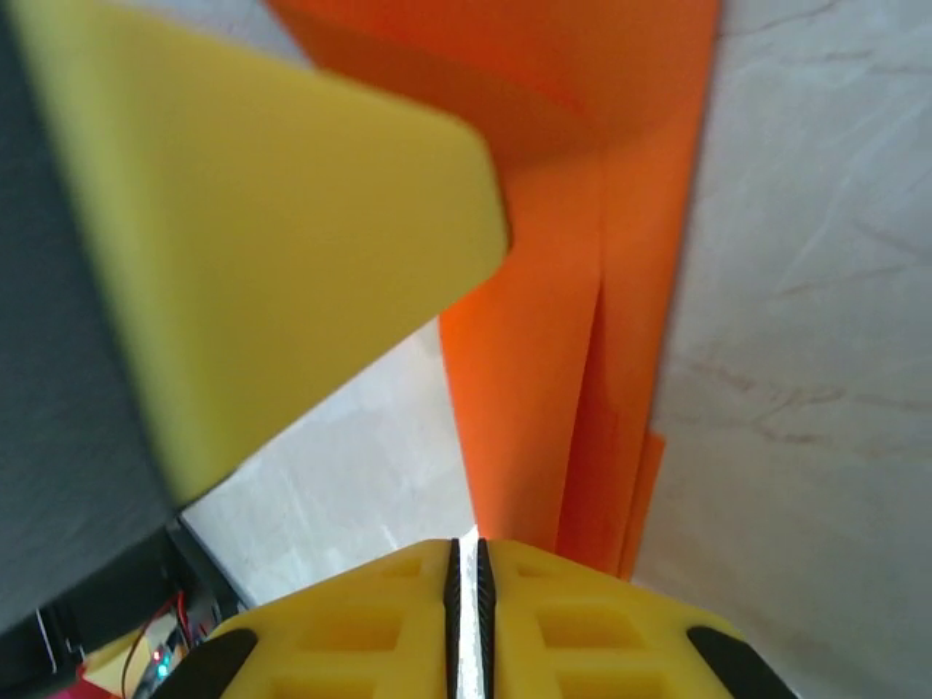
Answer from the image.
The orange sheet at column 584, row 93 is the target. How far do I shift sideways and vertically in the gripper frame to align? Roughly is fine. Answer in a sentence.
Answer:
To line the gripper up with the orange sheet at column 584, row 93 in its own frame, it should move 1 centimetre to the right and 7 centimetres up.
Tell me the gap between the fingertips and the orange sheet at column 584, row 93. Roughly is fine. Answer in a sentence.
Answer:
From the fingertips, the distance to the orange sheet at column 584, row 93 comes to 7 centimetres.
